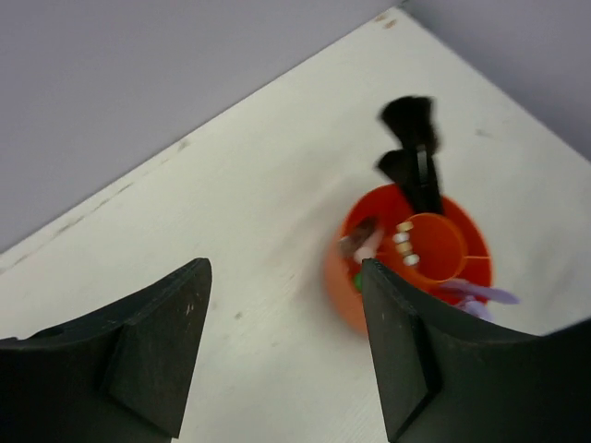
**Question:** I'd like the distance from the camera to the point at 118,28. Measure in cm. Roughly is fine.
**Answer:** 28 cm

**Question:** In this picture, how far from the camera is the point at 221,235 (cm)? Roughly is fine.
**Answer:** 40 cm

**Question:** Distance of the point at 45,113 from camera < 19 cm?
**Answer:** No

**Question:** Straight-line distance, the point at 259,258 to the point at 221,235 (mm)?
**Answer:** 49 mm

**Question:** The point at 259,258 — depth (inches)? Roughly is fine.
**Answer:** 15 in

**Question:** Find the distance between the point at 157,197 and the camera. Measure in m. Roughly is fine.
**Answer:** 0.40 m

